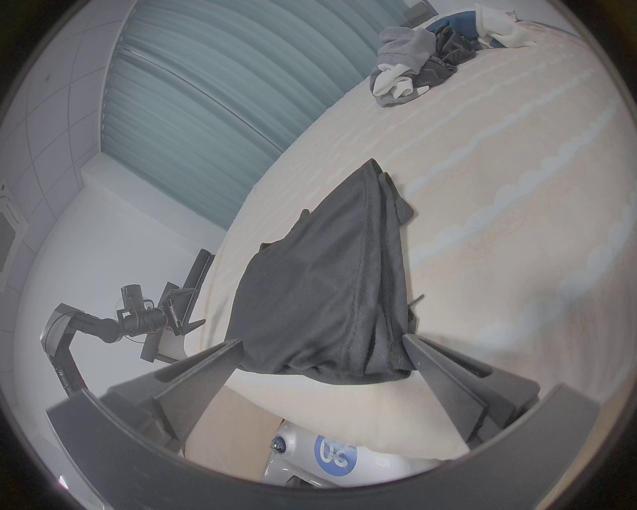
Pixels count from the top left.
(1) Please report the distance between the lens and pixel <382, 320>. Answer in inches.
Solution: Roughly 4 inches
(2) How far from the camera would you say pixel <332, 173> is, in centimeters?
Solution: Roughly 31 centimeters
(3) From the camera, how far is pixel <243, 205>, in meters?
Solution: Roughly 1.28 meters
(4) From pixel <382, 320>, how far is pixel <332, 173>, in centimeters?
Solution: Roughly 29 centimeters
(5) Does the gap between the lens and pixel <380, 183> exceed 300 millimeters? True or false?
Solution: False
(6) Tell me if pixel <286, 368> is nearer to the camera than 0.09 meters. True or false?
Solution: False
